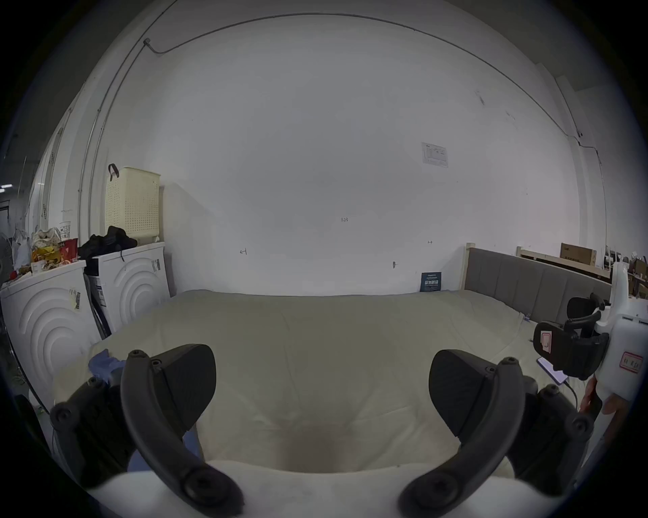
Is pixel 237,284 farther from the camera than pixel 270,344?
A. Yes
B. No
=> A
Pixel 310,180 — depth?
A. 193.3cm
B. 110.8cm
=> B
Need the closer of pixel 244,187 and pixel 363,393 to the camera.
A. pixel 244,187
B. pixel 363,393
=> B
